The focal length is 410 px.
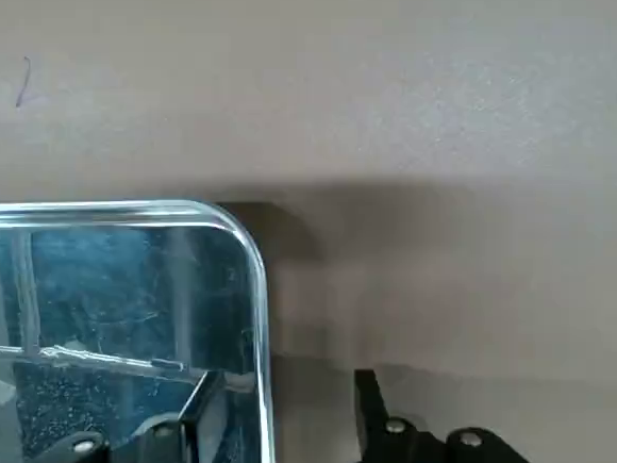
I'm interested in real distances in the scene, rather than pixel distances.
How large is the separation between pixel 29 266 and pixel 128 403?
0.07 metres

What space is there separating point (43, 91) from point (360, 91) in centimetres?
12.5

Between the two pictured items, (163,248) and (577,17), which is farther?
(163,248)

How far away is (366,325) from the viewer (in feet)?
0.50

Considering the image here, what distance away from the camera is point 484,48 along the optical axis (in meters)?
0.13

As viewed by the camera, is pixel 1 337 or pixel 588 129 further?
pixel 1 337

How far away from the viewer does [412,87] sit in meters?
0.14

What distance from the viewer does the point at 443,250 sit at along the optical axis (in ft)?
0.47

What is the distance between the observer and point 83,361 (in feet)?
0.56

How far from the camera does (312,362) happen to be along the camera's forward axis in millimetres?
158

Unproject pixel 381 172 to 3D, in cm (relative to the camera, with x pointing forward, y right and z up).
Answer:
(14.3, 2.5, 2.0)

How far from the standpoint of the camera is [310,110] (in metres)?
0.14

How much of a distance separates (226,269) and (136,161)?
5.5 centimetres

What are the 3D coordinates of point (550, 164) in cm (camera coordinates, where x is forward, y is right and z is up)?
(13.1, 7.8, 2.2)

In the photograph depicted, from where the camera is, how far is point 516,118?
0.432ft

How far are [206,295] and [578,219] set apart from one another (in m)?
0.13

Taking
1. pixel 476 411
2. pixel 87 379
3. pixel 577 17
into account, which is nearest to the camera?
pixel 577 17

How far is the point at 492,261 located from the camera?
0.457 ft

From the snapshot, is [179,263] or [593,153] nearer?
[593,153]

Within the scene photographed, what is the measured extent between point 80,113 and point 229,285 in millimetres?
89

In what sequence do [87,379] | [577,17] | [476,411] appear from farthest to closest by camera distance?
[87,379] > [476,411] > [577,17]

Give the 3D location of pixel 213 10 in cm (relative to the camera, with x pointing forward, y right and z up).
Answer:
(14.6, -3.3, 7.8)

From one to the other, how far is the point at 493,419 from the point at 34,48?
22.4 cm
